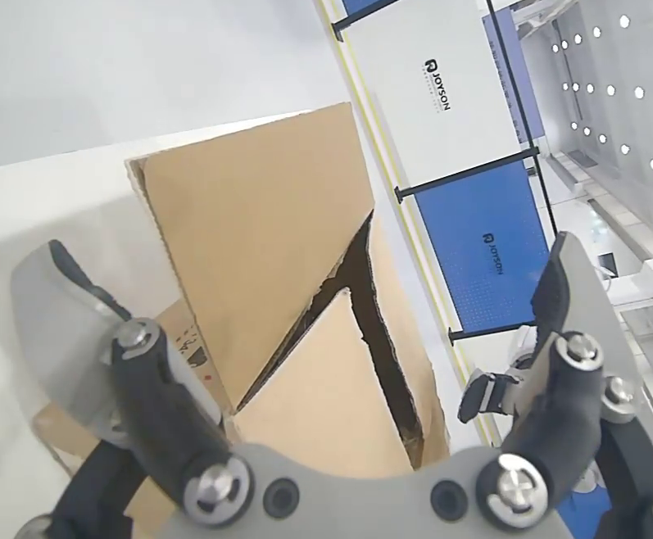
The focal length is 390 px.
<question>Estimate the real-world distance between the point at (489, 280) and the box at (260, 241). Tell me briefly.</question>
<answer>~3390 mm</answer>
<question>Estimate the real-world distance between the point at (566, 260) and the point at (339, 242). Tell me briefly.</question>
<answer>~231 mm</answer>
<question>Estimate the real-world distance between the point at (276, 346) and the point at (158, 82). Tell me briefly.</question>
<answer>~1293 mm</answer>
<question>Estimate the real-world distance between the point at (565, 160) and the point at (448, 237). Tell me briefly.</question>
<answer>~4366 mm</answer>
